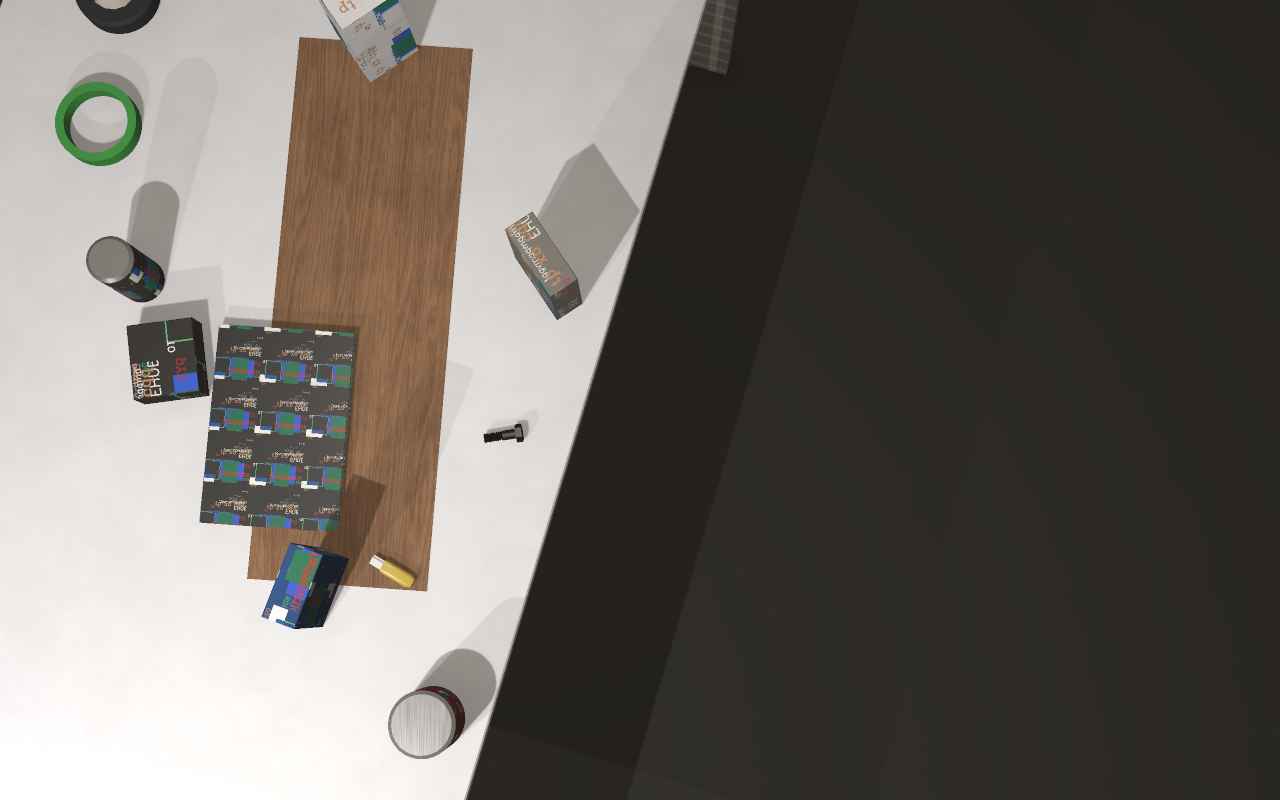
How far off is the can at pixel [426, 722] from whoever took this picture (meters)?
1.87
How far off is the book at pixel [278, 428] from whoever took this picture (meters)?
2.00
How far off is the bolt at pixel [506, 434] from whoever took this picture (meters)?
2.00
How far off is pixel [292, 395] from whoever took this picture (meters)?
2.01
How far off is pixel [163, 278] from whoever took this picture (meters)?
2.03
